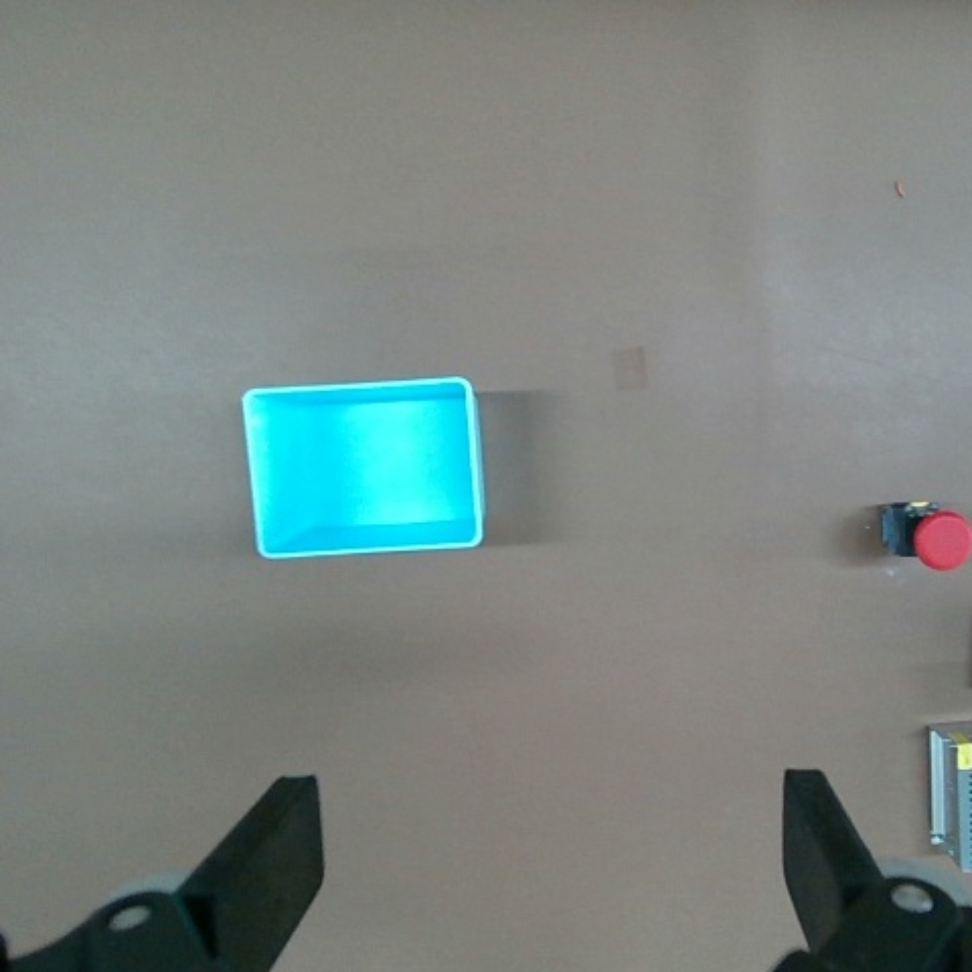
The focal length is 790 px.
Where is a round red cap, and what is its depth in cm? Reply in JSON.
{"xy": [944, 537], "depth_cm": 49.9}
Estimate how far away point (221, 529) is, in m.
0.566
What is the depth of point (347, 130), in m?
0.538
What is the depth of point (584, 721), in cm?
58.8
